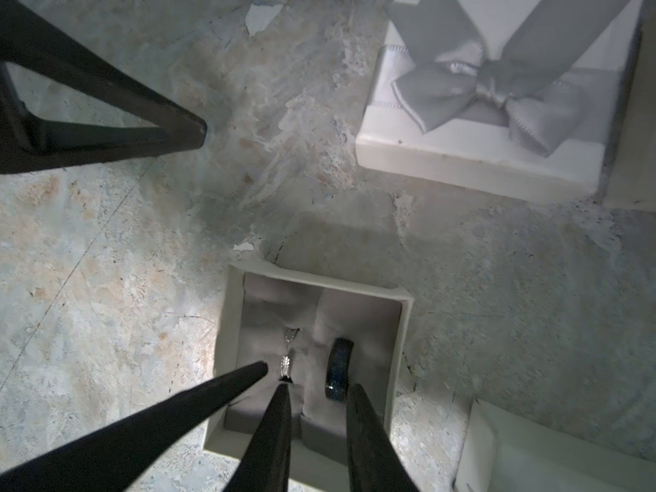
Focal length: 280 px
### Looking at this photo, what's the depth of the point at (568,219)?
12.4 cm

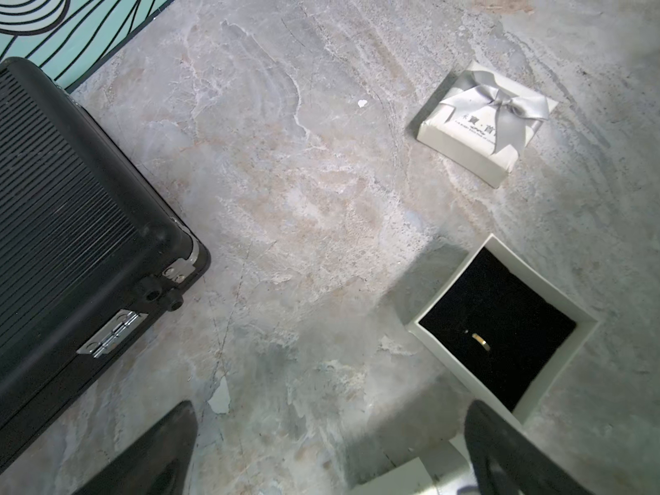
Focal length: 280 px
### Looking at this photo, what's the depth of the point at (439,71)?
25.5 cm

